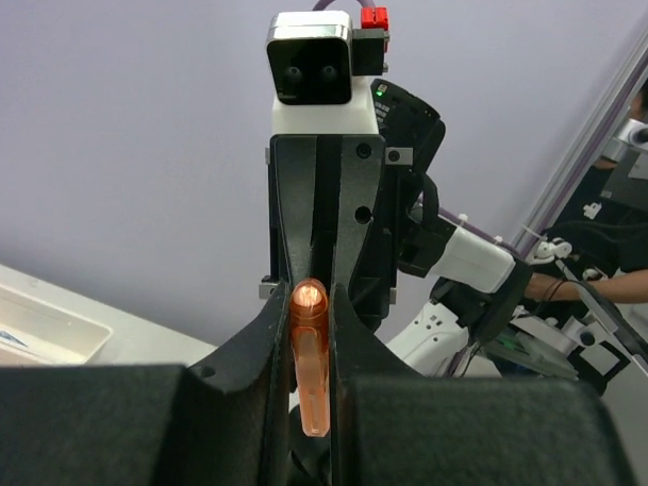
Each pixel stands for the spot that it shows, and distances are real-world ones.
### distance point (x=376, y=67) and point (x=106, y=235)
26.5 inches

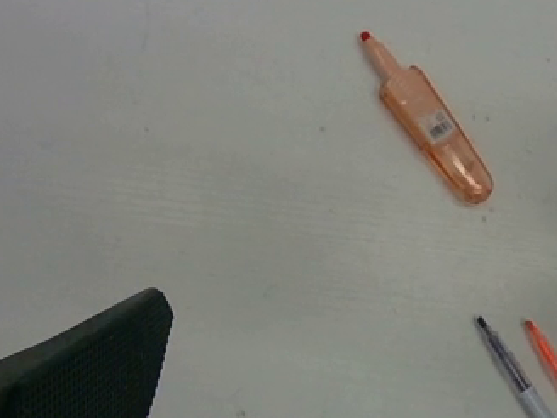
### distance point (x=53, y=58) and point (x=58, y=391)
11.3 inches

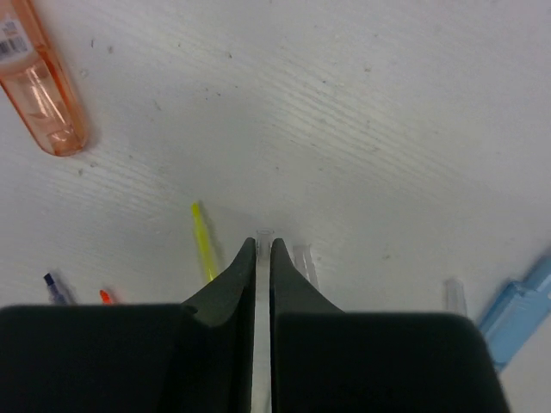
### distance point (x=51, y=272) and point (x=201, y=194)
3.5 inches

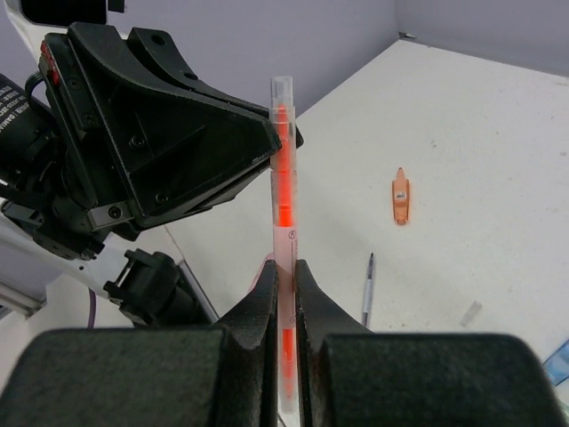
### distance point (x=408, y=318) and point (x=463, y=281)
3.4 inches

